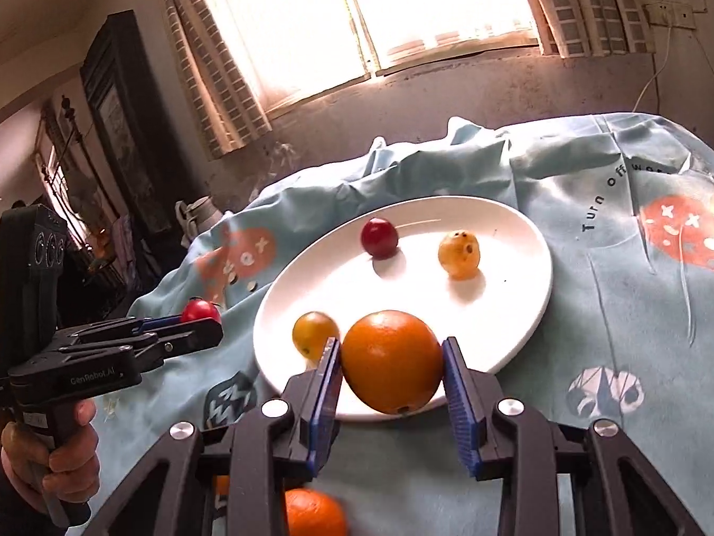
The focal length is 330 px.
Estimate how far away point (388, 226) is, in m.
0.330
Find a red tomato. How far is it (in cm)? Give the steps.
Location: (379, 238)
Opposite edges: (365, 224), (394, 253)
Size in the image = sqrt((394 - 365)**2 + (253 - 224)**2) = 41 px
Real size ~ 4.3 cm
Depth = focal length * real size / size in the image = 330 * 4.3 / 41 = 34.6 cm
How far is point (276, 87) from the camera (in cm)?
110.4
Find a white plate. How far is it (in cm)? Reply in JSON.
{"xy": [491, 312], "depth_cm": 23.5}
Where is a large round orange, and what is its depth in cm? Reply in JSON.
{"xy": [391, 354], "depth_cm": 10.3}
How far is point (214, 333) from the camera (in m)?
0.177
